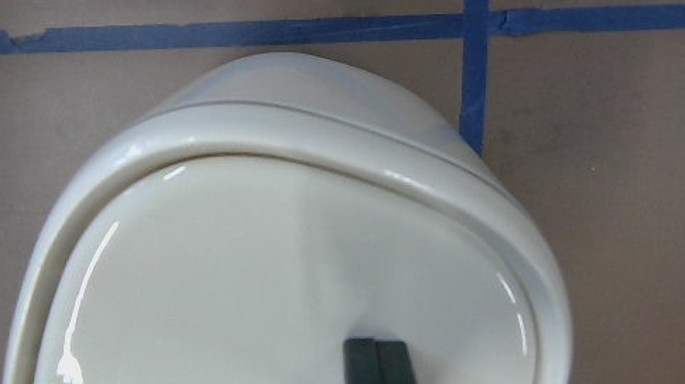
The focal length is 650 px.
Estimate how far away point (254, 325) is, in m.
0.146
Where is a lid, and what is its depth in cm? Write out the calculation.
Position in the image: (215, 288)
Edge pixels: (44, 329), (521, 287)
Span in the image = sqrt((521 - 44)^2 + (329 - 287)^2) = 479 px
Physical span: about 10.7 cm
Distance = focal length * physical span / span in the image = 650 * 10.7 / 479 = 14.5 cm
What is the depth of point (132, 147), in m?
0.134
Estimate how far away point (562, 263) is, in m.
0.291
